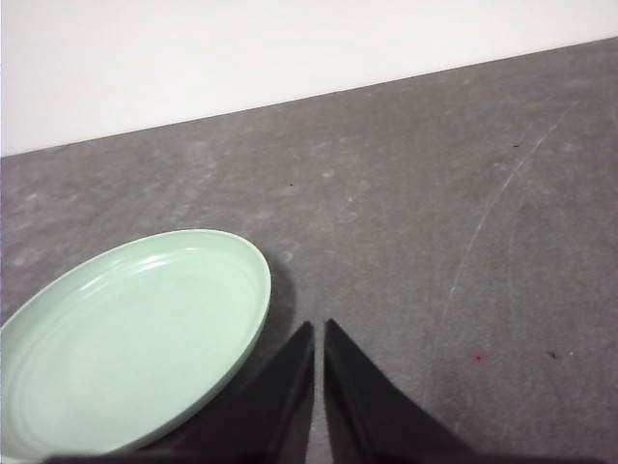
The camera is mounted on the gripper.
Check whether the plate at 127,343 sits less than 10cm away from the jaw tips.
No.
